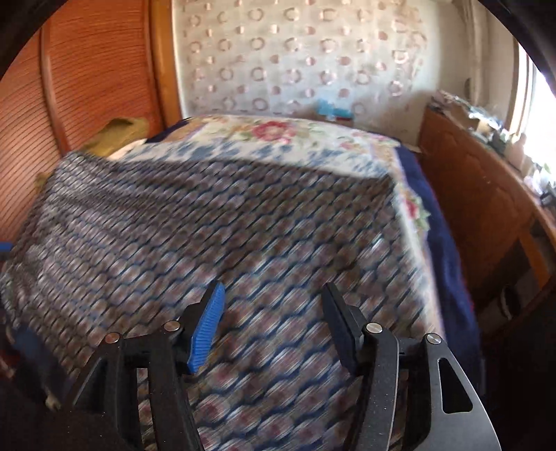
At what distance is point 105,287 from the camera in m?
0.155

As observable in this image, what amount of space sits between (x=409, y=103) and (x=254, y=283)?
211.1 centimetres

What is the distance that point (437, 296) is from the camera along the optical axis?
0.398 m

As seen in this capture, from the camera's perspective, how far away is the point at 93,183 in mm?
270

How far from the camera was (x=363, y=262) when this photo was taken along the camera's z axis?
0.168m

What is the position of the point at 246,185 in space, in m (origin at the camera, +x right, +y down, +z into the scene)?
(-0.031, -0.052, 0.245)

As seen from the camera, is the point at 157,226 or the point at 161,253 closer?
the point at 161,253

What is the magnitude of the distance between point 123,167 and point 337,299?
0.366 meters

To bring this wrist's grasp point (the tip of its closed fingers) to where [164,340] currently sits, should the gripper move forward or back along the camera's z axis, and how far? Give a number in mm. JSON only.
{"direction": "back", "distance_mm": 65}

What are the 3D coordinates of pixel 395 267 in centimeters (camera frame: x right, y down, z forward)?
(10.5, 3.2, 15.8)

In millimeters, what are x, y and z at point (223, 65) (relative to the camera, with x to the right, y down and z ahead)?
(-471, -1577, 1559)

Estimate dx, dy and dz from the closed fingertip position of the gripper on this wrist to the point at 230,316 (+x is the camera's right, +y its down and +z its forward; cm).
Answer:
(-3.2, 2.7, 1.5)

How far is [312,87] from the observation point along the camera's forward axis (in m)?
1.588

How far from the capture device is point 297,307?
0.496 feet

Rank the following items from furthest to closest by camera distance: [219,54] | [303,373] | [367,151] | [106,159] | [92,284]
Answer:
[219,54] > [367,151] > [106,159] > [92,284] > [303,373]

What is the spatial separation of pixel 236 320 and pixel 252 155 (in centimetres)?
25.9

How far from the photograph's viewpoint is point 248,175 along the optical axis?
0.253 meters

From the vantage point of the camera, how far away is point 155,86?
0.976 m

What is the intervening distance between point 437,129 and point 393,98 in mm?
480

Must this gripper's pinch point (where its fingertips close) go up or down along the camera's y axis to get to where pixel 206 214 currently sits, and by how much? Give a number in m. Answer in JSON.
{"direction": "up", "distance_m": 0.053}

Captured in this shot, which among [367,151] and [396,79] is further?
[396,79]

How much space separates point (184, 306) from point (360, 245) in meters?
0.156

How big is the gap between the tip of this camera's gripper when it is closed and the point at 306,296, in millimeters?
39

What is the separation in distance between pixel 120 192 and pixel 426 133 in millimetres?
2144

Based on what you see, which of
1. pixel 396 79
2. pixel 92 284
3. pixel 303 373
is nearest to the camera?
pixel 303 373

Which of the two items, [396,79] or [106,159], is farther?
[396,79]

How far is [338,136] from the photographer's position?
1.081 meters
